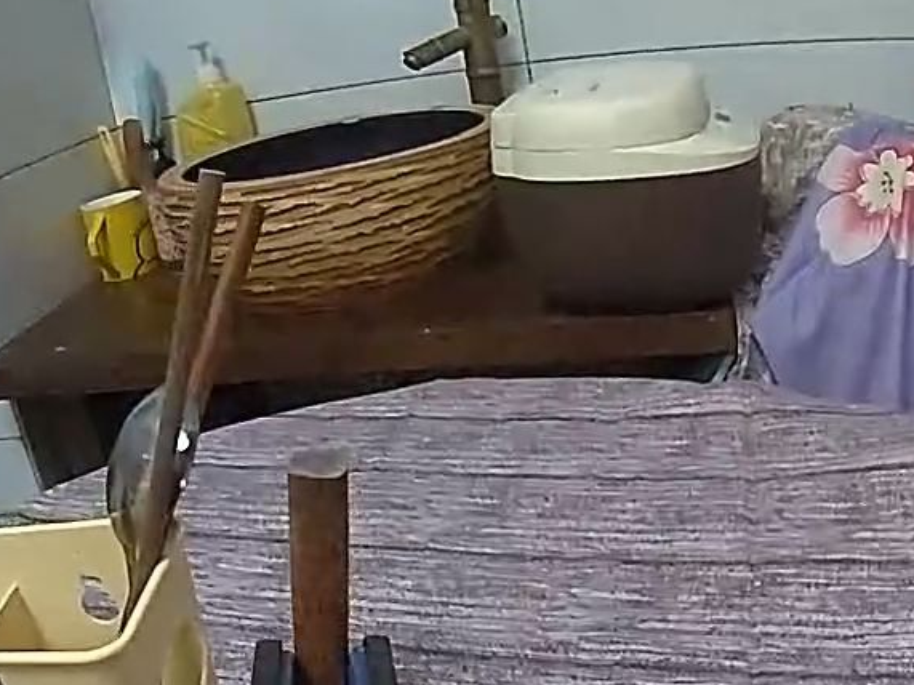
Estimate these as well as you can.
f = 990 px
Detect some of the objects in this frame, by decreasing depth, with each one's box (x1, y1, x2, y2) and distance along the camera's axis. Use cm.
1. yellow mug: [80, 189, 160, 282]; 123.8 cm
2. woven basin: [149, 107, 493, 304]; 88.4 cm
3. metal spoon: [106, 387, 200, 608]; 29.8 cm

